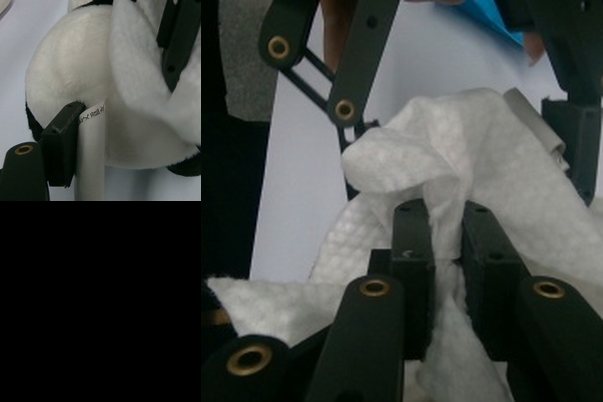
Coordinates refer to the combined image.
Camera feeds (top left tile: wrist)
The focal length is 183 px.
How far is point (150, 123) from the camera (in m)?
0.100
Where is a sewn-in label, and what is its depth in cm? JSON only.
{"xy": [90, 138], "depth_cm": 7.7}
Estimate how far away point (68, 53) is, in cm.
8.8
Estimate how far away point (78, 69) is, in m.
0.093
